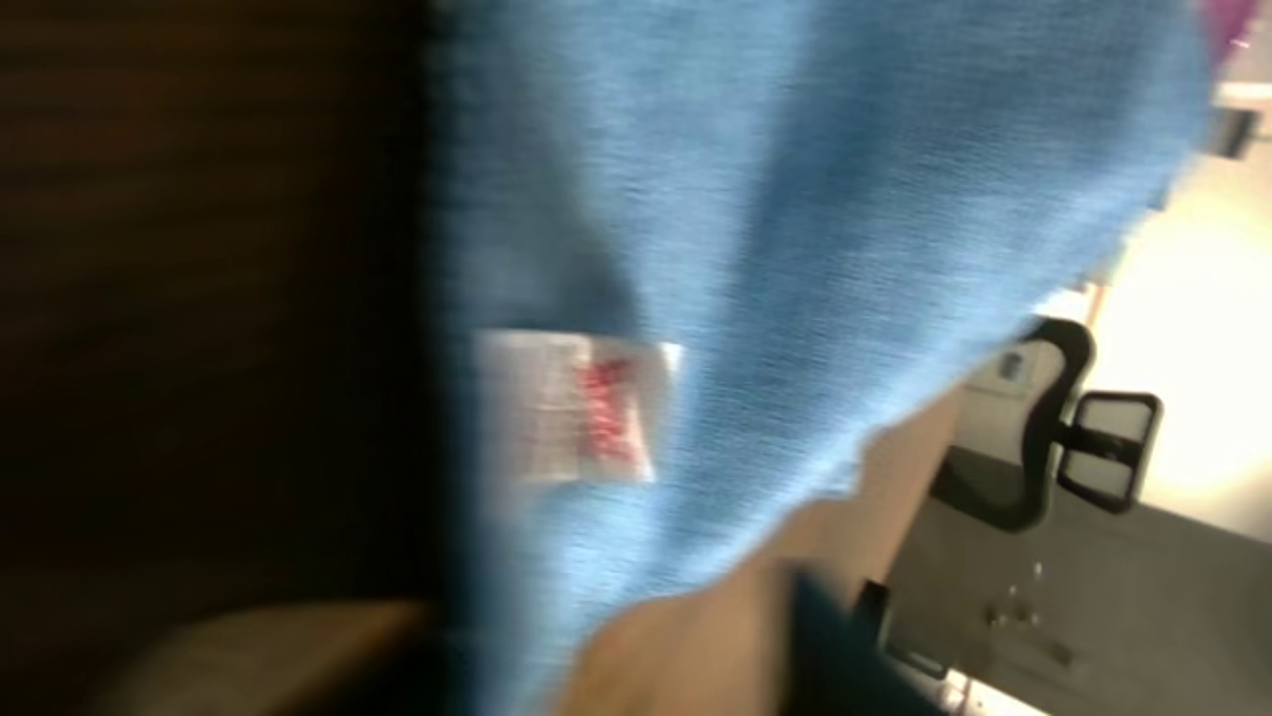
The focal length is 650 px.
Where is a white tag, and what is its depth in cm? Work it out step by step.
Pixel: (577, 386)
Edge pixels: (572, 479), (582, 334)
Size in the image = sqrt((582 - 572)^2 + (479 - 334)^2) = 145 px
Actual size ≈ 2.2 cm
Distance = focal length * actual size / size in the image = 650 * 2.2 / 145 = 9.9 cm
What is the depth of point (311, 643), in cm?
7.0
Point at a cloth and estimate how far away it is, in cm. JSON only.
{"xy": [792, 185], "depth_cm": 12.2}
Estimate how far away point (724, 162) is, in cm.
10.8
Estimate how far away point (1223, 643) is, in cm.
253.3
